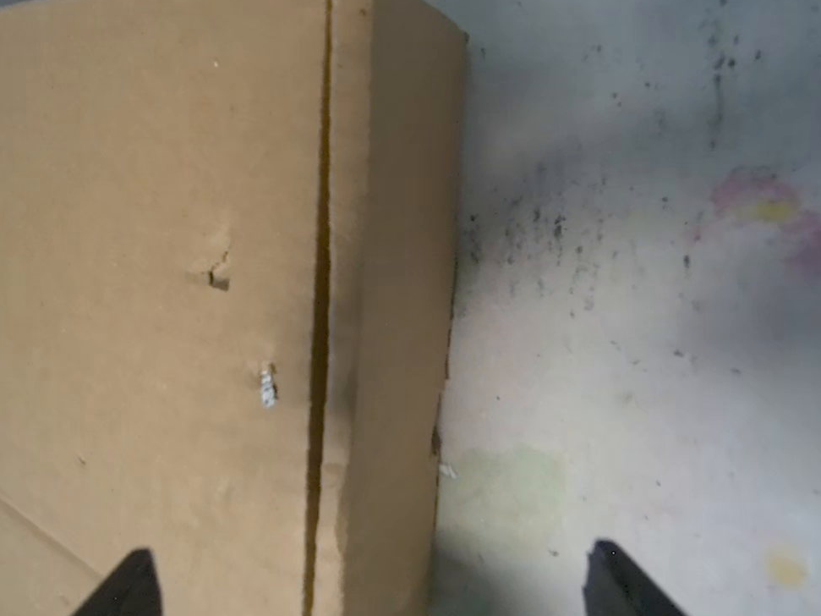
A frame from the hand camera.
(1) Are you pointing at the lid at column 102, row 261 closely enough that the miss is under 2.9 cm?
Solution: No.
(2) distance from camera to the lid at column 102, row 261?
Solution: About 16.1 cm.
